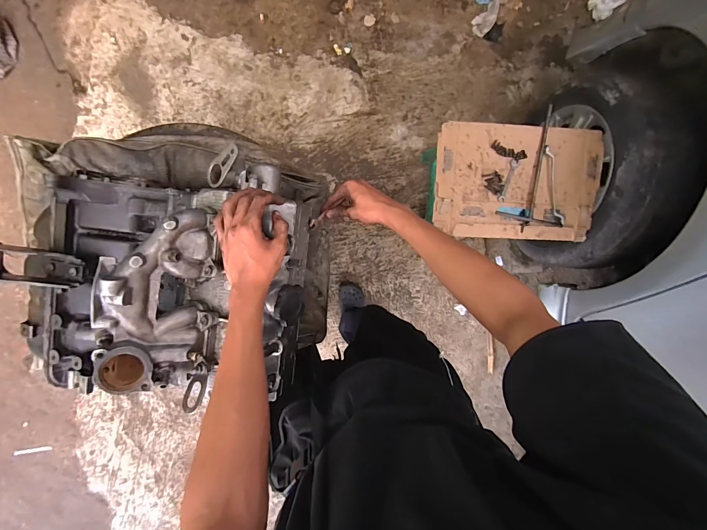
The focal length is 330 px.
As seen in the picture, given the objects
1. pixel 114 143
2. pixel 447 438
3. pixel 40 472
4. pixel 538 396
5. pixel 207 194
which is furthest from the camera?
pixel 40 472

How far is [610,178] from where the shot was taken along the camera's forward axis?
0.82m

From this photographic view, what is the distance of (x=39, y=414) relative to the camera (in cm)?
120.5

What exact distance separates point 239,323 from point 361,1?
124.2 centimetres

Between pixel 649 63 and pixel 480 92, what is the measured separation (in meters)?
0.48

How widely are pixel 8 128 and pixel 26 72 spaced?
0.657 ft

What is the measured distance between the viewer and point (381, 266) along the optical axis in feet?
4.32

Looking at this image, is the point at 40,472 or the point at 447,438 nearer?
the point at 447,438

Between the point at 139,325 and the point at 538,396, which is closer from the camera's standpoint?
the point at 538,396

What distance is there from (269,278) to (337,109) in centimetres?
97.9

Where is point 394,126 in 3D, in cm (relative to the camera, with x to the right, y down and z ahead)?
(15.7, -52.9, 124.0)

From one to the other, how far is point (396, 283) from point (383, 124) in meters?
0.62

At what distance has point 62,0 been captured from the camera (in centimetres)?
105.5

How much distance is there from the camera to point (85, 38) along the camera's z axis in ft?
3.55

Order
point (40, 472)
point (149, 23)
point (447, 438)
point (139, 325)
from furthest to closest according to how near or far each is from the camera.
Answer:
point (40, 472), point (149, 23), point (139, 325), point (447, 438)

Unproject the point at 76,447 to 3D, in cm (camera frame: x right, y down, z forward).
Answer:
(-104.5, 68.6, 125.1)

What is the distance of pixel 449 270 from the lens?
451 millimetres

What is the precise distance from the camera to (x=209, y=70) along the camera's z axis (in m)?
1.14

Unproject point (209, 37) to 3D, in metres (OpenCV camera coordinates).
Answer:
(-0.502, -0.794, 1.114)

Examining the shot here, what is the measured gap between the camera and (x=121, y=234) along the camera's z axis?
21.42 inches

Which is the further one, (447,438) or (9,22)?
(9,22)

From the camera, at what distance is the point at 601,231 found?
83.8 centimetres

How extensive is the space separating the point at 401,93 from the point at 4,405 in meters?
1.84
